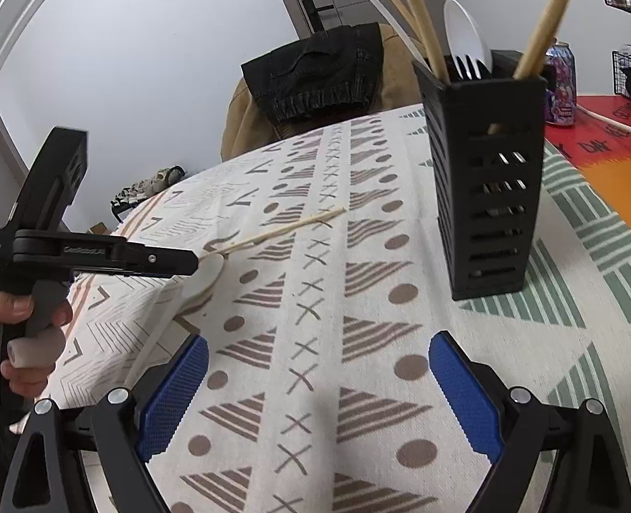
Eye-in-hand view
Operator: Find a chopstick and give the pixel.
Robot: (282, 231)
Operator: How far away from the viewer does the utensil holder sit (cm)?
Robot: 11.4
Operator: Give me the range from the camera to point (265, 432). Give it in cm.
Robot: 14.3
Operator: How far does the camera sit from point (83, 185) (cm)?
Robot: 190.4
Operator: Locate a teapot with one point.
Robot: Can't see any teapot.
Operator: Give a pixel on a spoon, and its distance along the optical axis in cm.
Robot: (204, 280), 26.2 cm
